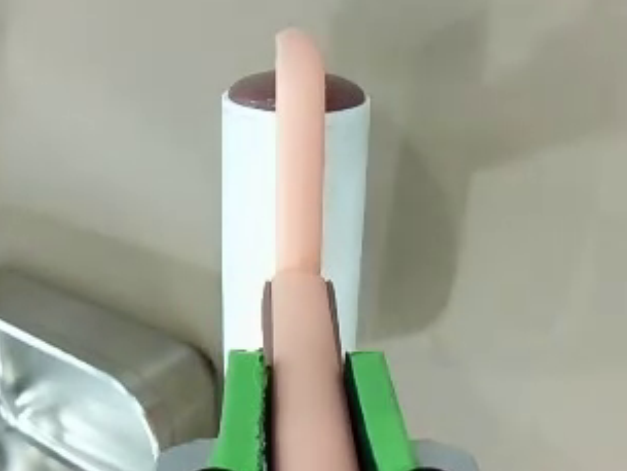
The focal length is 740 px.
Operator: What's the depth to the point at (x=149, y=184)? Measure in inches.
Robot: 12.6 in.
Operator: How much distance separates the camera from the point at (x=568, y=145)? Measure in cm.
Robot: 22.9 cm.
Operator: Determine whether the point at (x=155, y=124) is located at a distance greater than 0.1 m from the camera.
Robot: Yes.
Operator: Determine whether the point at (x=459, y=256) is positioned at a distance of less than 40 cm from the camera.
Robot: Yes.
